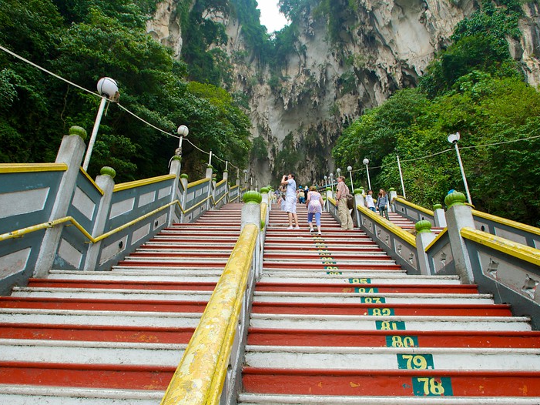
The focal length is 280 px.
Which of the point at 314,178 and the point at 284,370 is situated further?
the point at 314,178

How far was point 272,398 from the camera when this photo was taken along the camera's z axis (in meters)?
1.80

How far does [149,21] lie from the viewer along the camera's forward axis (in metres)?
19.5

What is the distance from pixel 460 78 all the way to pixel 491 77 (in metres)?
1.75

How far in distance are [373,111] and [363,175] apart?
6.18 metres

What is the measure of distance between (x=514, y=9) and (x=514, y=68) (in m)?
6.32

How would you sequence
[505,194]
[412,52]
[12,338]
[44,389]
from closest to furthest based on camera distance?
[44,389]
[12,338]
[505,194]
[412,52]

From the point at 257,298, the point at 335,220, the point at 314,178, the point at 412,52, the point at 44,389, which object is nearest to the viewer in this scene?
the point at 44,389

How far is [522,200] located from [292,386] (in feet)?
44.1

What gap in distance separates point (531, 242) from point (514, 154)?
667 centimetres

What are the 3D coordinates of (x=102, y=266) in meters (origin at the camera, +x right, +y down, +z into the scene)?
(-2.83, 1.08, 4.62)

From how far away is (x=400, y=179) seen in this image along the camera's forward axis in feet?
55.1

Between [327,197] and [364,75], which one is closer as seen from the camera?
[327,197]

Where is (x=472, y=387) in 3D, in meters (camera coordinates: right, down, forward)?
(1.49, 1.37, 2.08)

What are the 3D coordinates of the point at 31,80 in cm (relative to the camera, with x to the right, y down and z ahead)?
(-877, -448, 998)

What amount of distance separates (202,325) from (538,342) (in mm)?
3132

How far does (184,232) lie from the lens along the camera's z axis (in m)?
7.10

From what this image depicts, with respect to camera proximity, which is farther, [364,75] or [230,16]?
[230,16]

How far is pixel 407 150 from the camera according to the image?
746 inches

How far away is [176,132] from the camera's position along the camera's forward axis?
513 inches

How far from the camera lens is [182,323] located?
2.57 m

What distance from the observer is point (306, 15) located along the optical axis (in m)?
39.5

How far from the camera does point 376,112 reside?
23.7 m
